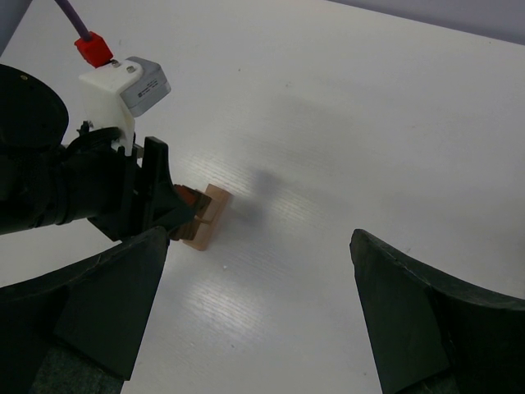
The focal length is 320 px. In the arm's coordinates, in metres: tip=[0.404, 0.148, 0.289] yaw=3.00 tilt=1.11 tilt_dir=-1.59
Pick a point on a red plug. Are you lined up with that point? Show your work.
Red plug: pixel (93, 48)
Spot straight below the gripper: (319, 257)
Error right in the picture ≈ -0.139 m
Error up in the picture ≈ 0.146 m
Picture right, in the arm's axes = (cos(yaw), sin(yaw)) = (cos(3.00), sin(3.00)) = (-0.990, 0.141)
Picture up, in the arm's axes = (-sin(yaw), cos(yaw)) = (-0.141, -0.990)
Move = error right × picture right + error up × picture up = -0.139 × (-0.990, 0.141) + 0.146 × (-0.141, -0.990) = (0.117, -0.164) m
Goal = tip + move = (0.404, 0.148) + (0.117, -0.164) = (0.521, -0.016) m
Distance to move = √(0.117² + (-0.164)²) = 0.201 m
Lined up (within 0.02 m)? 0.201 ≥ 0.02, so no
